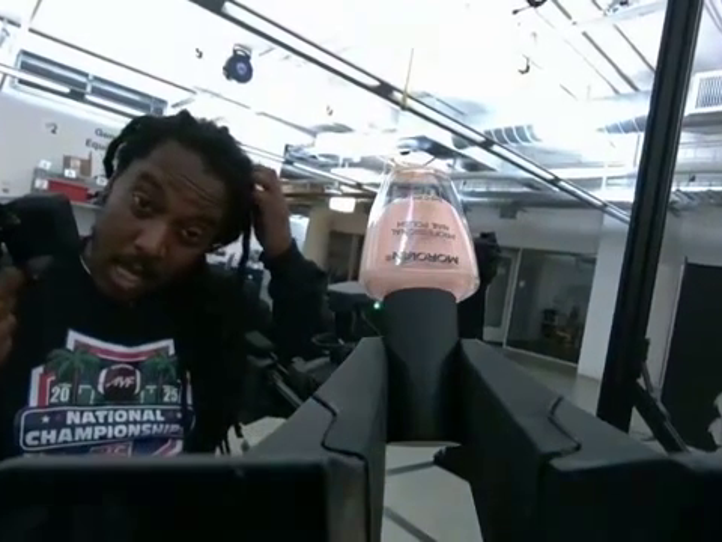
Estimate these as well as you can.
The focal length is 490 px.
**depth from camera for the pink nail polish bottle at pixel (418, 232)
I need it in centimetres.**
Roughly 10.8cm.

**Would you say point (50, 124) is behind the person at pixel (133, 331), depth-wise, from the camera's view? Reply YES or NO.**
YES.

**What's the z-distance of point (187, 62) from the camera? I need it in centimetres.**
Roughly 421.2cm.

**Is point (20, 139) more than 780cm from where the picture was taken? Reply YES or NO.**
NO.

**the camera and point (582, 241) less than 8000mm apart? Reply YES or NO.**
YES.

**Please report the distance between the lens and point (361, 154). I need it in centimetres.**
Roughly 487.3cm.

